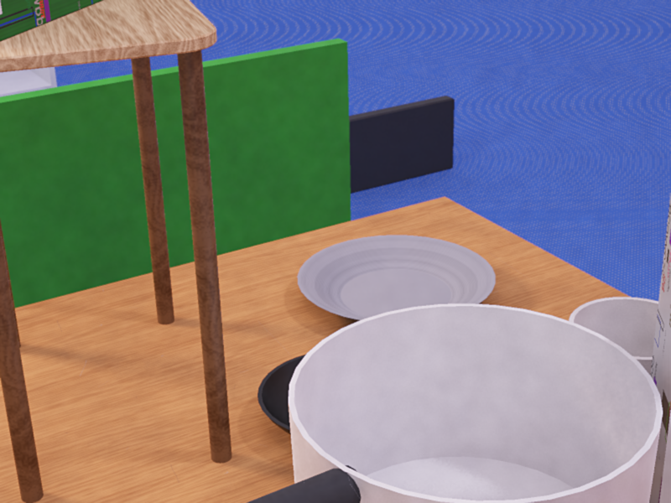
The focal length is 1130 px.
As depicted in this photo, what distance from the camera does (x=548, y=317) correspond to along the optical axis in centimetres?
68.5

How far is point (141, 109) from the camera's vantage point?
84.8cm

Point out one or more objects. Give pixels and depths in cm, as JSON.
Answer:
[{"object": "plate", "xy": [393, 275], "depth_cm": 99.1}]

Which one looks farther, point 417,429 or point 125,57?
point 417,429

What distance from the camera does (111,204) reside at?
3.949ft

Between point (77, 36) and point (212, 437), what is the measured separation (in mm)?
277

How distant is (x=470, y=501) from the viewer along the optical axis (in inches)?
20.66

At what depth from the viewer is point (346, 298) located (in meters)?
0.952

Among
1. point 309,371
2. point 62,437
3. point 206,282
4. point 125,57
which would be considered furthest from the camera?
point 62,437

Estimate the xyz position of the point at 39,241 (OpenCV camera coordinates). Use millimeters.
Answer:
(-309, -10, 1176)

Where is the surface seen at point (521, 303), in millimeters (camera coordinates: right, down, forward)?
(156, 44, 946)

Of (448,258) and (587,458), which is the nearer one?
(587,458)

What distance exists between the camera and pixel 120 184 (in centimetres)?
120.0

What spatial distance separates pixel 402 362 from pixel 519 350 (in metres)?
0.074

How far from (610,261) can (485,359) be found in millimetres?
2004

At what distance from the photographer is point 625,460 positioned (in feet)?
2.152

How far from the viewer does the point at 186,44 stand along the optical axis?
24.06 inches

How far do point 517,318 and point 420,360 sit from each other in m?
0.067
